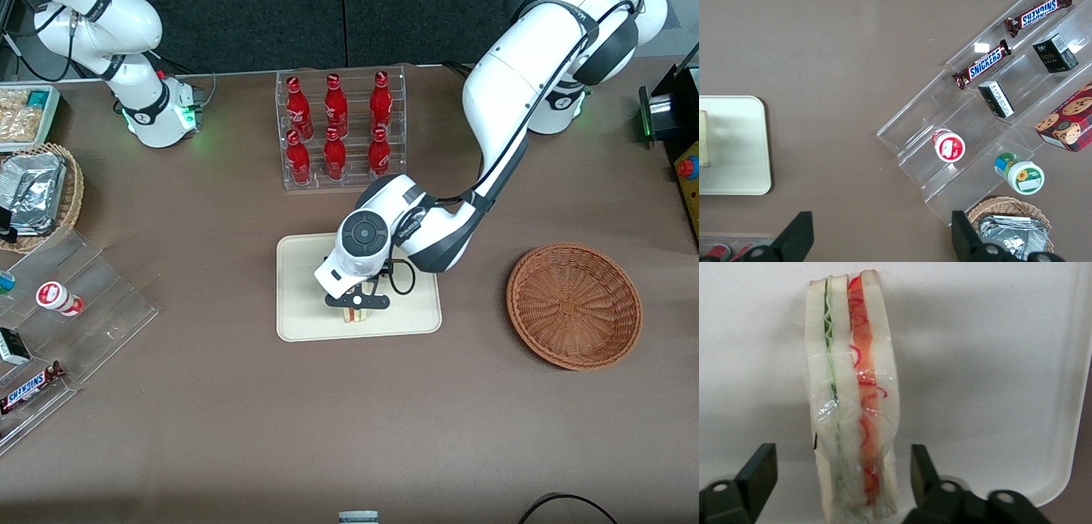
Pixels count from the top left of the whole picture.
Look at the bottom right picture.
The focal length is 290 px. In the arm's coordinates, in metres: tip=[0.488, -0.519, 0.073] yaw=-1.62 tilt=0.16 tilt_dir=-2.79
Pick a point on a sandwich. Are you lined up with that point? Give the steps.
Sandwich: pixel (850, 401)
Where the gripper would land: (845, 453)
Error right in the image: about 0.004 m
Error up in the image: about 0.039 m
Image right, in the arm's axes = (cos(yaw), sin(yaw)) = (cos(-1.62), sin(-1.62)) = (-0.049, -0.999)
Image up, in the arm's axes = (-sin(yaw), cos(yaw)) = (0.999, -0.049)
Move = error right * image right + error up * image up = 0.004 * (-0.049, -0.999) + 0.039 * (0.999, -0.049) = (0.039, -0.006) m
New position = tip + move = (0.488, -0.519) + (0.039, -0.006) = (0.527, -0.525) m
Distance to move = sqrt(0.039^2 + (-0.006)^2) = 0.039 m
Lined up (within 0.02 m)? 0.039 >= 0.02, so no
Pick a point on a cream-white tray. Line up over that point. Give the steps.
Cream-white tray: pixel (985, 312)
Where the gripper would land: (845, 453)
Error right in the image: about 0.106 m
Error up in the image: about 0.067 m
Image right, in the arm's axes = (cos(yaw), sin(yaw)) = (cos(-1.62), sin(-1.62)) = (-0.049, -0.999)
Image up, in the arm's axes = (-sin(yaw), cos(yaw)) = (0.999, -0.049)
Move = error right * image right + error up * image up = 0.106 * (-0.049, -0.999) + 0.067 * (0.999, -0.049) = (0.062, -0.109) m
New position = tip + move = (0.488, -0.519) + (0.062, -0.109) = (0.550, -0.628) m
Distance to move = sqrt(0.062^2 + (-0.109)^2) = 0.125 m
Already lined up (within 0.02 m)? 0.125 >= 0.02, so no
